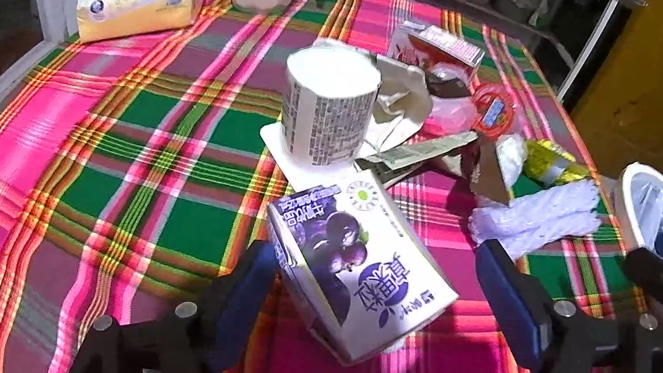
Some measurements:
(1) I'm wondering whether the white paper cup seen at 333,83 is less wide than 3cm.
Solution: No
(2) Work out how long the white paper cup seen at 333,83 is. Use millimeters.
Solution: I make the white paper cup seen at 333,83 about 66mm.
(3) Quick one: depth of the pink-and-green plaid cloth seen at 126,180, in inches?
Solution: 5.5in from the camera.
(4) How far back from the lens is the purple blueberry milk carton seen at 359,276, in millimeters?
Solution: Roughly 111mm.
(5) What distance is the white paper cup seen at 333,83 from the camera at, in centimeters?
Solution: Depth: 14.9cm.
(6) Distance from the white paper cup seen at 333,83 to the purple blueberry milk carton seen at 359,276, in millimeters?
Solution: That's roughly 89mm.
